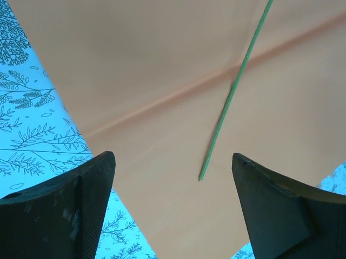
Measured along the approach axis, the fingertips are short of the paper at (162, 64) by 5.2 inches.
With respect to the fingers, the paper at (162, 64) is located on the left.
